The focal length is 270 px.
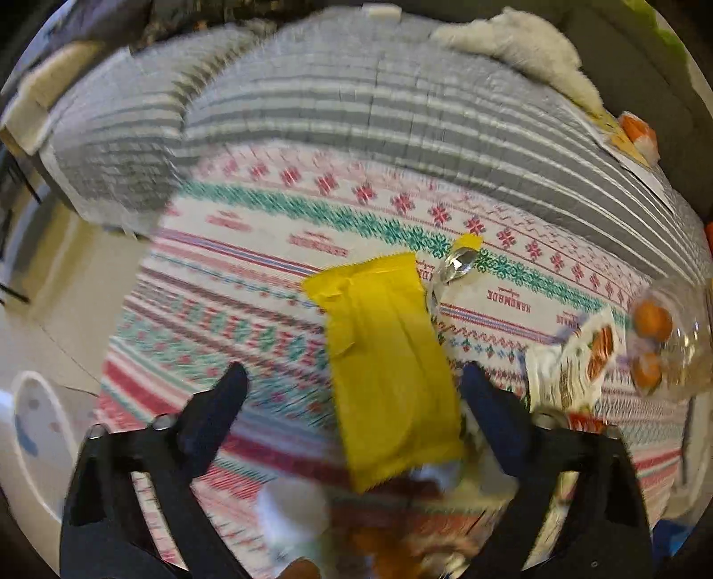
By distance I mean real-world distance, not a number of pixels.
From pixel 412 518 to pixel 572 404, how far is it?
139mm

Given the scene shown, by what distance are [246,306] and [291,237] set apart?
0.05 metres

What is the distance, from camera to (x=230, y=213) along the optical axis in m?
0.18

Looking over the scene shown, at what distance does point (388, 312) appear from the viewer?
143 mm

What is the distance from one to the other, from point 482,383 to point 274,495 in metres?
0.11

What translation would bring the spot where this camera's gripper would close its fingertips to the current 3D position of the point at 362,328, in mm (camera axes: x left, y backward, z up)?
(-4, -12, 16)

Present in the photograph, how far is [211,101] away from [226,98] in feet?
0.08

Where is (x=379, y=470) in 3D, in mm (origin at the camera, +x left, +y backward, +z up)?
(-10, -104, -80)

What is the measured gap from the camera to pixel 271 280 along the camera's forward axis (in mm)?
166

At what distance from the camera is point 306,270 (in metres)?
0.17

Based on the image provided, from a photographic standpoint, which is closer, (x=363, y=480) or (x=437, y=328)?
(x=363, y=480)

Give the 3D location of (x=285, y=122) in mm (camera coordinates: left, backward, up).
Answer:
(61, -200, 146)

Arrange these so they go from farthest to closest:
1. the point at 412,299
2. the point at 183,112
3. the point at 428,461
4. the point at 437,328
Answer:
the point at 183,112, the point at 437,328, the point at 412,299, the point at 428,461

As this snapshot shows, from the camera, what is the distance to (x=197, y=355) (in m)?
0.14

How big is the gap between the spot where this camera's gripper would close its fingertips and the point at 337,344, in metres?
0.02

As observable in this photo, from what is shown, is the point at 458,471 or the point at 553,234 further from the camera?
the point at 553,234

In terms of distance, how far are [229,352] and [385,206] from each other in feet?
0.46

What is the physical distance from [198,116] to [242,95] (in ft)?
0.18

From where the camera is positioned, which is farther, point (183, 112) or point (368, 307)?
point (183, 112)

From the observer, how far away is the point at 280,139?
206 mm

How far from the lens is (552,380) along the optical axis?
0.475ft

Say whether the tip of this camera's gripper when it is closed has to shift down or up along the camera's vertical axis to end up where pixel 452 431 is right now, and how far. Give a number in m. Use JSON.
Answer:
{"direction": "down", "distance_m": 0.030}

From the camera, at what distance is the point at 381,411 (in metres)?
0.12

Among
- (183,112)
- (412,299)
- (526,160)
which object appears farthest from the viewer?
(183,112)

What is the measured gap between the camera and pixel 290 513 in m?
0.09

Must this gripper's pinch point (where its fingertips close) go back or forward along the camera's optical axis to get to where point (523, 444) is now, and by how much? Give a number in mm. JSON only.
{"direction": "back", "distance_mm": 70}

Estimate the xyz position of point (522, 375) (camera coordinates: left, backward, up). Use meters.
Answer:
(-0.114, -0.159, -0.058)
